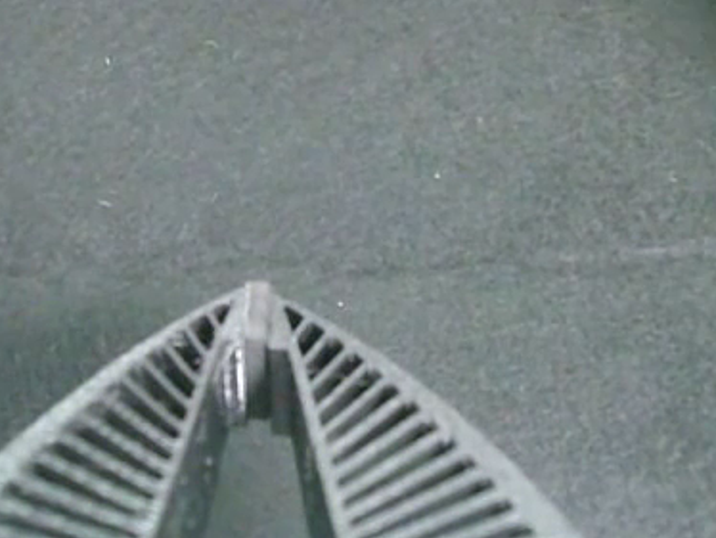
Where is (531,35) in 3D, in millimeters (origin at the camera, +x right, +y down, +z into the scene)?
(45, -61, 224)

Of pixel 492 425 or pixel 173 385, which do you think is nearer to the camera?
pixel 173 385

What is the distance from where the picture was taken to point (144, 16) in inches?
8.95

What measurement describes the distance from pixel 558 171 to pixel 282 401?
0.110 meters

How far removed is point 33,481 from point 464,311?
0.383 ft

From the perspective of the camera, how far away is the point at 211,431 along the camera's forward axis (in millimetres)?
111

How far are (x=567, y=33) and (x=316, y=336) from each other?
0.139 meters

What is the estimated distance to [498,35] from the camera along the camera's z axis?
0.224 metres

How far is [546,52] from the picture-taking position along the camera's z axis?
0.222 meters

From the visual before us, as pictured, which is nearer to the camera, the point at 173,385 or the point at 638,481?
the point at 173,385

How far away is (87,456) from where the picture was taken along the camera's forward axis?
9.2cm

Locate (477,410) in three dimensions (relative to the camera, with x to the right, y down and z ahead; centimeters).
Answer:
(2.4, 2.8, 18.0)

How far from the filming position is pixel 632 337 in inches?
7.39

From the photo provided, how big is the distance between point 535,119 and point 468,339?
0.061 metres

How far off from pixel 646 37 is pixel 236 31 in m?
0.106

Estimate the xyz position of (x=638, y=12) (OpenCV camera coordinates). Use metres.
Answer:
(0.074, -0.067, 0.228)

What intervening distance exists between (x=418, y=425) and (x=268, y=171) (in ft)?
0.380

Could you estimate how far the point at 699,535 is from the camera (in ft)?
0.564

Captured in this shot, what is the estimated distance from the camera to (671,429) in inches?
7.09

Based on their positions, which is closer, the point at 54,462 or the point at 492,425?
the point at 54,462

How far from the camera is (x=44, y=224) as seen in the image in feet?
0.651
